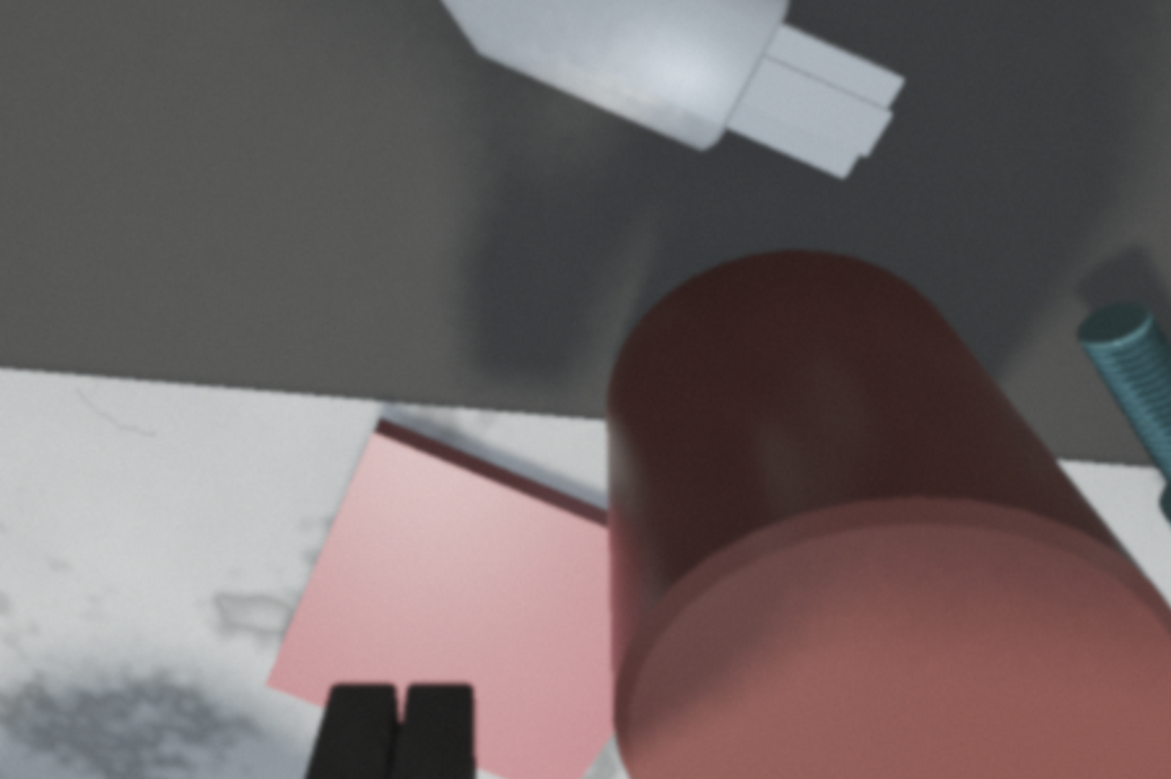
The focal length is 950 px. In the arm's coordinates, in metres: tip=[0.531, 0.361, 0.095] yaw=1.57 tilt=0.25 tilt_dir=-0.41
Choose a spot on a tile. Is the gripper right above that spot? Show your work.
Tile: pixel (466, 603)
Spot straight below the gripper: (457, 522)
Gap right in the image ≈ 0.001 m
Gap up in the image ≈ -0.015 m
Image right, in the arm's axes = (cos(yaw), sin(yaw)) = (cos(1.57), sin(1.57)) = (0.001, 1.000)
Image up, in the arm's axes = (-sin(yaw), cos(yaw)) = (-1.000, 0.001)
Move = gap right × image right + gap up × image up = 0.001 × (0.001, 1.000) + (-0.015) × (-1.000, 0.001) = (0.015, 0.001) m
New position = tip + move = (0.531, 0.361) + (0.015, 0.001) = (0.546, 0.362) m
Length of the move = √(0.015² + 0.001²) = 0.015 m
Lined up (within 0.02 m)? 0.015 < 0.02, so yes
